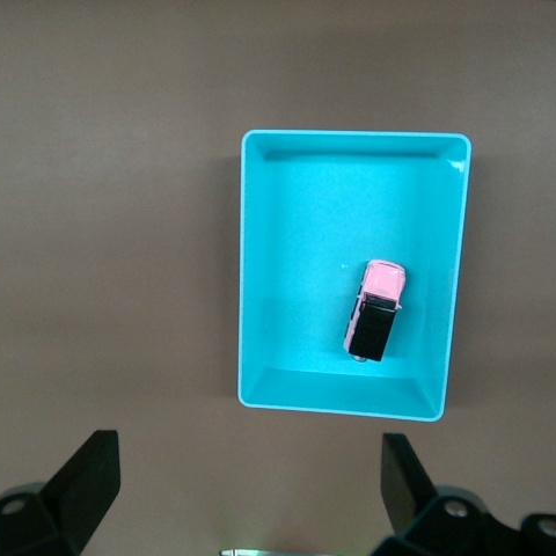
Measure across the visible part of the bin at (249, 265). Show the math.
True size ~ 24.3 cm
Edge pixels: (240, 272), (458, 278)
Apparent size = sqrt((458 - 240)**2 + (278 - 272)**2) = 218 px
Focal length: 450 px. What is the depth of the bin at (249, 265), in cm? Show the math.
Depth = focal length * true size / apparent size = 450 * 24.3 / 218 = 50.2 cm
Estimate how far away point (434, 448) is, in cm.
62.5
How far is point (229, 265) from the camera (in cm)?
61.6
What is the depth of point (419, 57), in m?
0.543
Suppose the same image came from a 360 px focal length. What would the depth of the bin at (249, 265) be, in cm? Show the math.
Depth = focal length * true size / apparent size = 360 * 24.3 / 218 = 40.1 cm
